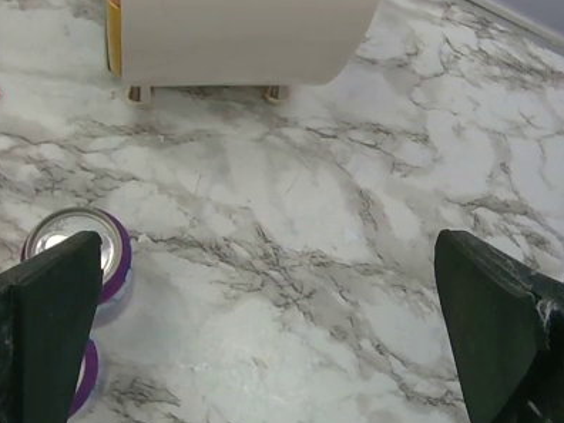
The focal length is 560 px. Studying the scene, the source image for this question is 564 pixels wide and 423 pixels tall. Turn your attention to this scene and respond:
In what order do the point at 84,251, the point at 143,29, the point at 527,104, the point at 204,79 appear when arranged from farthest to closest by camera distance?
1. the point at 527,104
2. the point at 204,79
3. the point at 143,29
4. the point at 84,251

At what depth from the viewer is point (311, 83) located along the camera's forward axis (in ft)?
1.489

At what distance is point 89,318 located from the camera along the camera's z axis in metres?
0.142

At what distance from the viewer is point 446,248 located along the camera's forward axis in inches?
5.52

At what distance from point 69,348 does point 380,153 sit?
44.2cm

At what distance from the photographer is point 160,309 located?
448 millimetres

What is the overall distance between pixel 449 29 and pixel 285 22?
321 millimetres

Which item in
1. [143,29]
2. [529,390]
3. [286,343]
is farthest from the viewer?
[286,343]

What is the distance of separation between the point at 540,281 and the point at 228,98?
442mm

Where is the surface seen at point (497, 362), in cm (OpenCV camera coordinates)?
(4.1, 2.9, 10.8)

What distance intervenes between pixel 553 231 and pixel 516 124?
11.9 centimetres

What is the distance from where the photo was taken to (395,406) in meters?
0.466

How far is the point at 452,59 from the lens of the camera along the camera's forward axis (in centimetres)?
59.4

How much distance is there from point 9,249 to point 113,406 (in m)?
0.143

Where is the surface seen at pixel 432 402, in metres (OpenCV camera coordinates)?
(0.125, 0.158, 0.475)

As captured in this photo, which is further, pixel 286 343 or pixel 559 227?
pixel 559 227

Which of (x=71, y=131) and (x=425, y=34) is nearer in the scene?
(x=71, y=131)

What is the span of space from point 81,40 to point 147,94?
86mm

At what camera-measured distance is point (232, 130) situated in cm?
50.9

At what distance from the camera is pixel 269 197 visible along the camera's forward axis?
0.498 m

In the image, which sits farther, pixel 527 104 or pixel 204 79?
pixel 527 104

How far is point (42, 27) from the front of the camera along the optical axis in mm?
497

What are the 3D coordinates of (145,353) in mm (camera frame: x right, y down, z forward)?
(-103, 107, 436)
